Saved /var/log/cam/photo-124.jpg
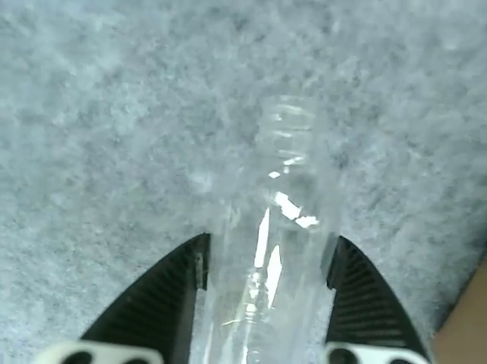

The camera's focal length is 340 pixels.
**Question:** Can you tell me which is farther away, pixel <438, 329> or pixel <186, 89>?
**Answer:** Pixel <438, 329>.

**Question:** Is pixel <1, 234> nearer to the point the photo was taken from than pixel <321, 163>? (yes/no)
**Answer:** No.

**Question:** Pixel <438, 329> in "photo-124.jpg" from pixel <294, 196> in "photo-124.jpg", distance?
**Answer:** 4.0 in.

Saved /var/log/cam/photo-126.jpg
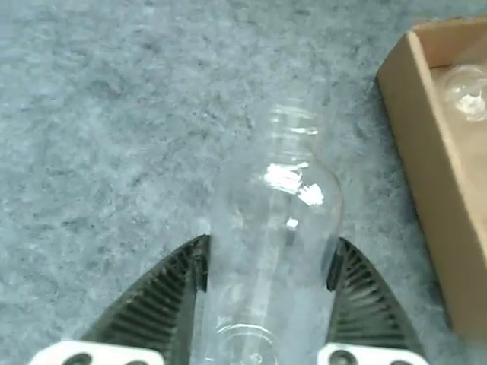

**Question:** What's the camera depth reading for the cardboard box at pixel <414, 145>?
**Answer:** 6.9 in.

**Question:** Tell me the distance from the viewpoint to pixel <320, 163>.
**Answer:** 7.3 in.

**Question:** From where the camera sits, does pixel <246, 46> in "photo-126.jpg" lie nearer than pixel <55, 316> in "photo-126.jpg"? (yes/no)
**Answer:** No.

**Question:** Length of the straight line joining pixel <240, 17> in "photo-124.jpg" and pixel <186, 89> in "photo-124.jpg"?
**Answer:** 1.1 in.

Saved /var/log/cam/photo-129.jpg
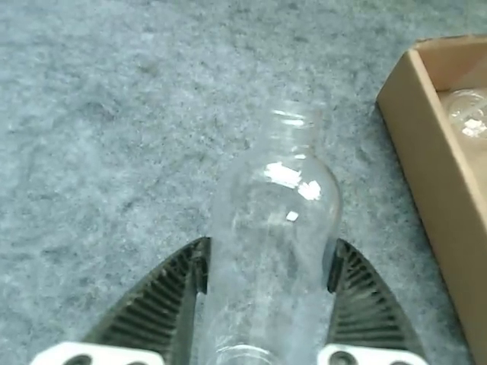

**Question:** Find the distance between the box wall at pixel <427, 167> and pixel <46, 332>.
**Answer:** 7.4 in.

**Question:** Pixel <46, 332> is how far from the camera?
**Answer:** 5.8 in.

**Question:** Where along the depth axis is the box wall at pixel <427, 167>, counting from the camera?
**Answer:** 6.5 in.

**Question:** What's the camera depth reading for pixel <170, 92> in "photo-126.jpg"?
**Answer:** 7.7 in.

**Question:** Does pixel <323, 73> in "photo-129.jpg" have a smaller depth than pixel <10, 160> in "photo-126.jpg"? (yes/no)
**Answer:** No.

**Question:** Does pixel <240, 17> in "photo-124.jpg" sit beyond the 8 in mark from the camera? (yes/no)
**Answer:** No.

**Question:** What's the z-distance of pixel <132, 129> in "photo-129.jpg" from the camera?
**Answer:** 7.3 in.

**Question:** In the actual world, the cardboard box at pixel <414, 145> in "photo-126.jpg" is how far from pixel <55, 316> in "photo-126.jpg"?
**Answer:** 7.7 in.

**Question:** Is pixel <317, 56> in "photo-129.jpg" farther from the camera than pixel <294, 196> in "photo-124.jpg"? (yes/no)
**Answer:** Yes.

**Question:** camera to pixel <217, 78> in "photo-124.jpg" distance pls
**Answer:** 4.4 in.

